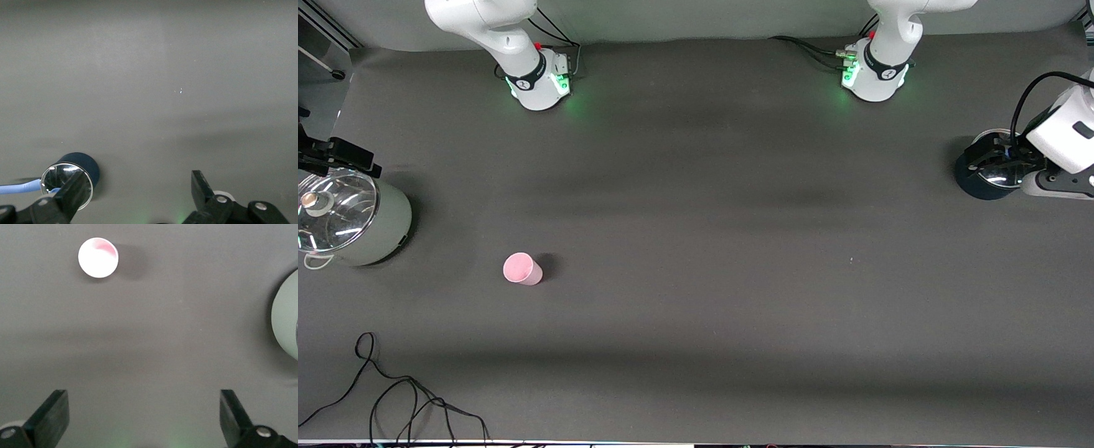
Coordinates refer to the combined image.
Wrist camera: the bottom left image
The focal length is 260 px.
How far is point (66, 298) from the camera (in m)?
0.603
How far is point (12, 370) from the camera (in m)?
0.642
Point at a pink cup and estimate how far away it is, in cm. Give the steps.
Position in the image: (98, 257)
Edges: (78, 257), (118, 257)
Apparent size = 118 - 78 = 40 px
Actual size ~ 7.9 cm
Depth = focal length * actual size / apparent size = 260 * 7.9 / 40 = 51.4 cm
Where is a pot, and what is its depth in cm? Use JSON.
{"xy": [288, 313], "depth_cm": 52.3}
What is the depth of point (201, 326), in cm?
62.1
